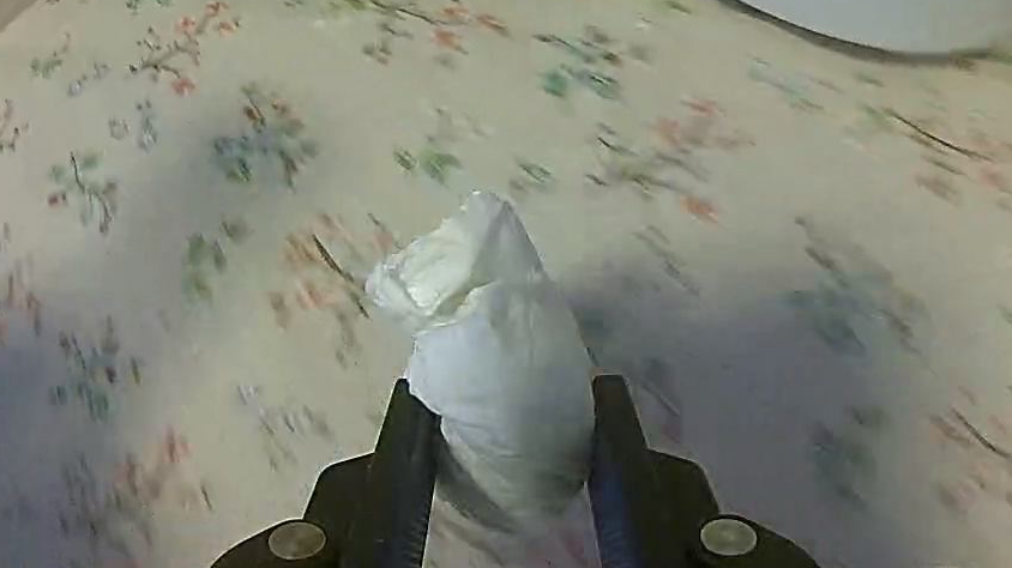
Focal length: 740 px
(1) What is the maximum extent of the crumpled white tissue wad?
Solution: 0.049 m.
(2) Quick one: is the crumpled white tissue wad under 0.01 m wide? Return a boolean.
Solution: False
